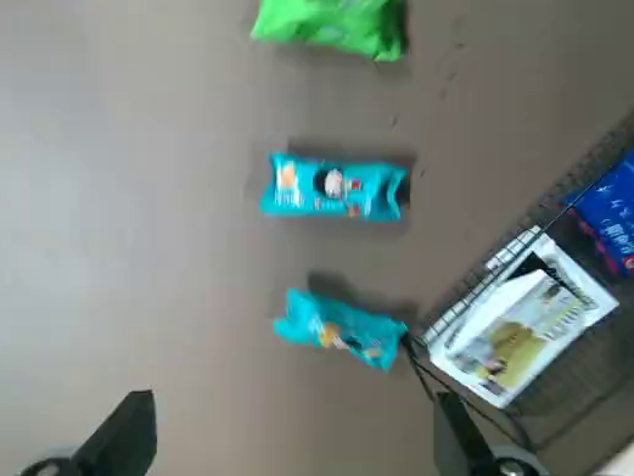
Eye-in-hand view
1. I'm wondering how far the chips at (335, 191) is from point (13, 28). Use cm.
31.6
2. Which is further into the scene, point (324, 447) or the chips at (335, 191)?
point (324, 447)
3. Given 35 centimeters, is point (51, 381) nearer the camera than that?
nope
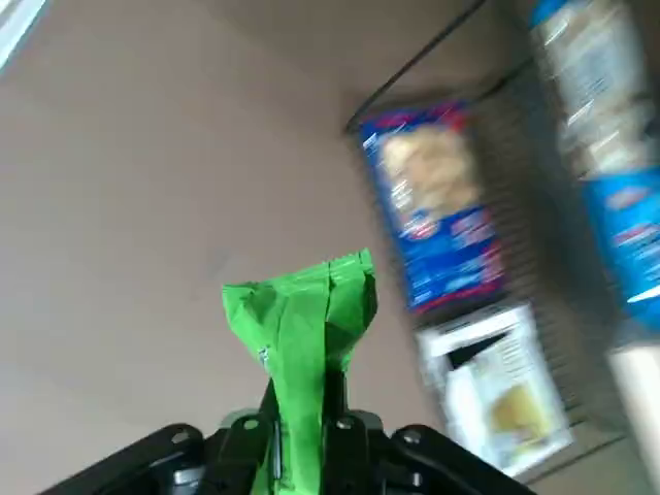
4. I'm wondering how far the big packets at (438, 201) is from point (407, 419). Use cm.
24.1
5. Given 70 centimeters, is the big packets at (438, 201) nearer the camera than that?
yep
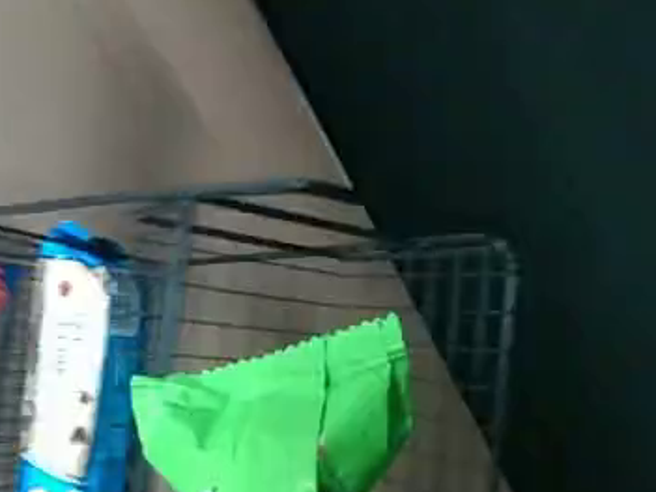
6. I'm wondering how far point (199, 255) is from point (232, 371). Use cm.
50.1
7. Given 10 centimeters, is point (232, 371) nearer the camera than that?
nope
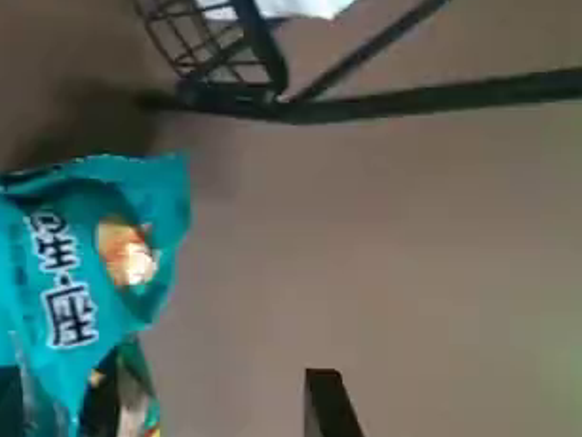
8. I'm wondering how far point (153, 261) is from the loose teal chips packet at (73, 344). Use cm.
2.1
9. Given 20 centimeters, is the loose teal chips packet at (73, 344) nearer the camera than that?
yep
